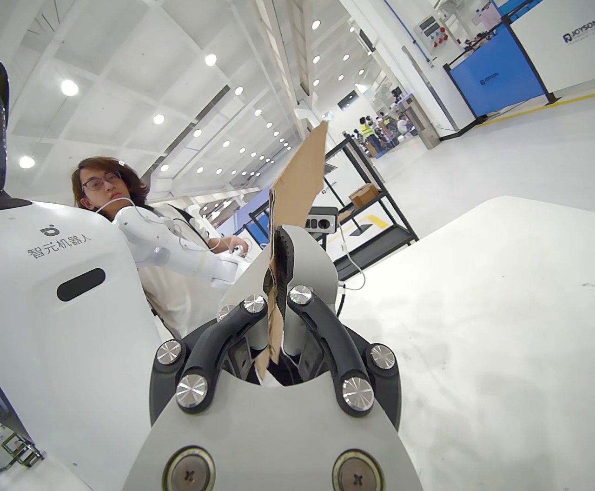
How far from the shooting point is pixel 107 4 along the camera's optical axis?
222.7 centimetres

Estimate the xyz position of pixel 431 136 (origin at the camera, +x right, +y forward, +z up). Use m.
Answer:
(2.852, 4.057, 1.956)

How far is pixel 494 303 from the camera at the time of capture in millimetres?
324

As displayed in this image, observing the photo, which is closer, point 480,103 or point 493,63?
point 493,63

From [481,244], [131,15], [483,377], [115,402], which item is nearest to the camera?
[483,377]

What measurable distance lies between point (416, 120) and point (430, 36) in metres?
1.322

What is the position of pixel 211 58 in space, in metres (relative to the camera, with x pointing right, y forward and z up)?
(-1.183, 3.630, 3.030)

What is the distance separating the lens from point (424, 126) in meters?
4.038

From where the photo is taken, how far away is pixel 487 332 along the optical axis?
0.298 metres

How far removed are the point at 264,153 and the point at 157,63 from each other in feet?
9.861

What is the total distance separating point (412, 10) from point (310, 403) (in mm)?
5193

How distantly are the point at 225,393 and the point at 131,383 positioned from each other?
1.204 ft

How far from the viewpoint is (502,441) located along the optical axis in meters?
0.194

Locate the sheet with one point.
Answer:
(299, 185)

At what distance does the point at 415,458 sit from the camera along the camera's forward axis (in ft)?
0.776

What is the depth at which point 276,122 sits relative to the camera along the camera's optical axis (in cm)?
589.7

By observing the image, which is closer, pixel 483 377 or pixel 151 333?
pixel 483 377

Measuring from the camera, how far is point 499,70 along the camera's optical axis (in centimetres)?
253.4
